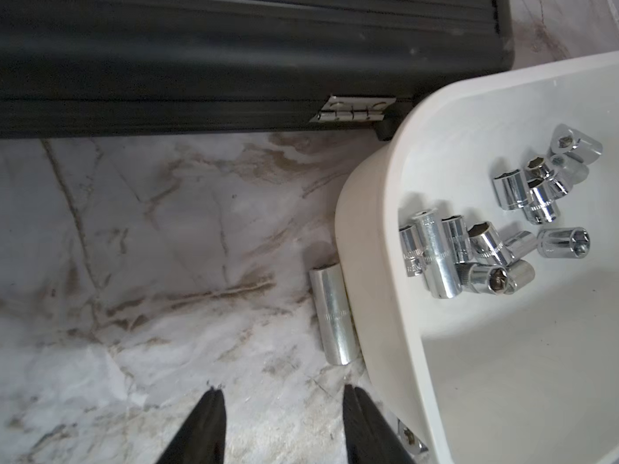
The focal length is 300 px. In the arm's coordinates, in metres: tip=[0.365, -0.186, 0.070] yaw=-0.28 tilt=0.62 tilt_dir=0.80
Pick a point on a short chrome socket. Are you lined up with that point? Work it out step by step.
Short chrome socket: at (573, 143)
Where the gripper would land if it went straight down: (249, 349)
Offset right in the image ≈ 0.221 m
Offset up in the image ≈ 0.115 m
Image right, in the arm's axes = (cos(yaw), sin(yaw)) = (cos(-0.28), sin(-0.28)) = (0.961, -0.276)
Image up, in the arm's axes = (-sin(yaw), cos(yaw)) = (0.276, 0.961)
Move = offset right * image right + offset up * image up = 0.221 * (0.961, -0.276) + 0.115 * (0.276, 0.961) = (0.244, 0.050) m
Goal = tip + move = (0.365, -0.186) + (0.244, 0.050) = (0.609, -0.136) m
Distance to move = sqrt(0.244^2 + 0.050^2) = 0.249 m
Lined up (within 0.02 m)? 0.249 >= 0.02, so no
